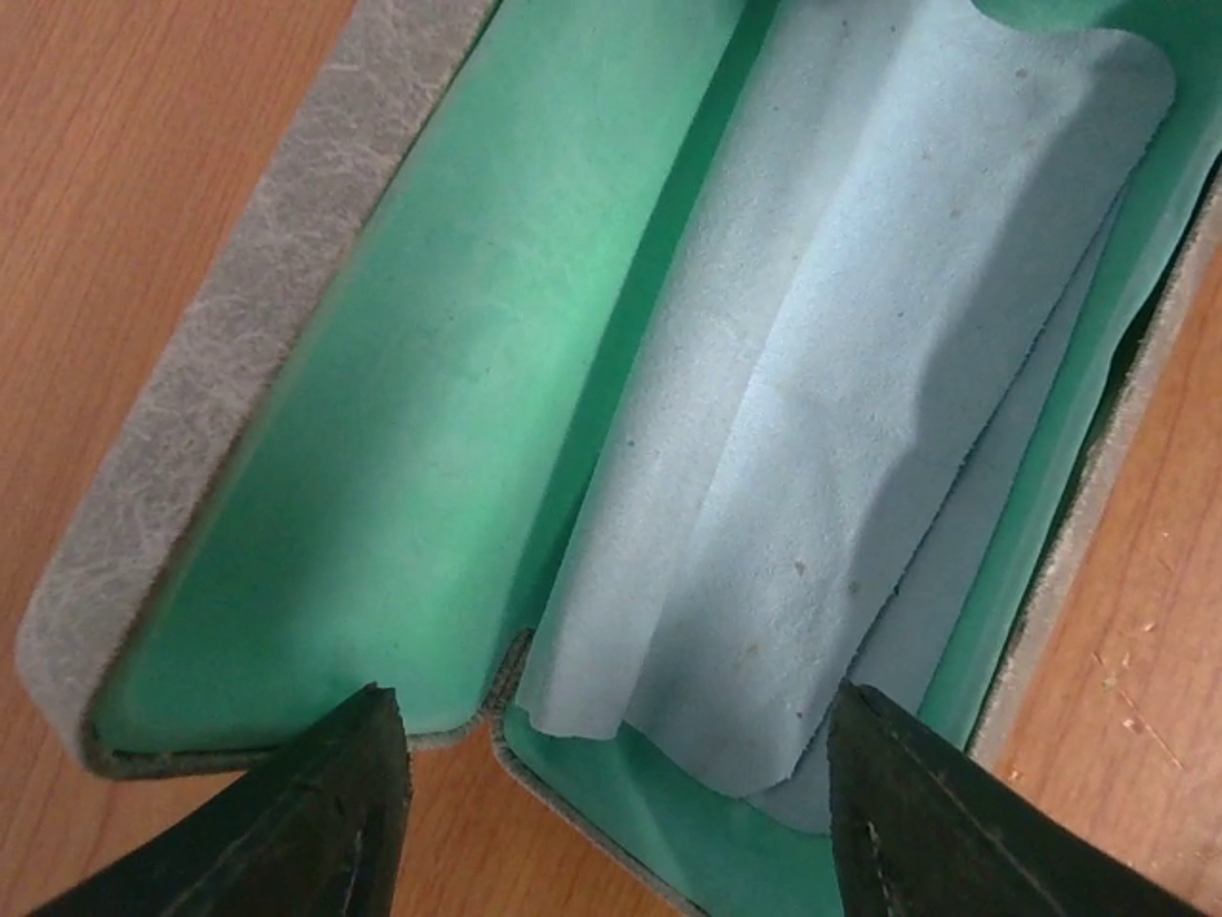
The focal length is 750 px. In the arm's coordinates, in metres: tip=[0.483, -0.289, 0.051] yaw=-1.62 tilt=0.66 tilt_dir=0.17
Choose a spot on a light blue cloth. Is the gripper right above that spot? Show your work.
Light blue cloth: pixel (923, 167)
Where the gripper would land: (645, 707)
Error right in the picture ≈ 0.051 m
Error up in the picture ≈ 0.090 m
Picture right, in the arm's axes = (cos(yaw), sin(yaw)) = (cos(-1.62), sin(-1.62)) = (-0.049, -0.999)
Picture up, in the arm's axes = (-sin(yaw), cos(yaw)) = (0.999, -0.049)
Move = error right * picture right + error up * picture up = 0.051 * (-0.049, -0.999) + 0.090 * (0.999, -0.049) = (0.087, -0.055) m
Goal = tip + move = (0.483, -0.289) + (0.087, -0.055) = (0.570, -0.344) m
Distance to move = sqrt(0.087^2 + (-0.055)^2) = 0.103 m
Lined up (within 0.02 m)? 0.103 >= 0.02, so no
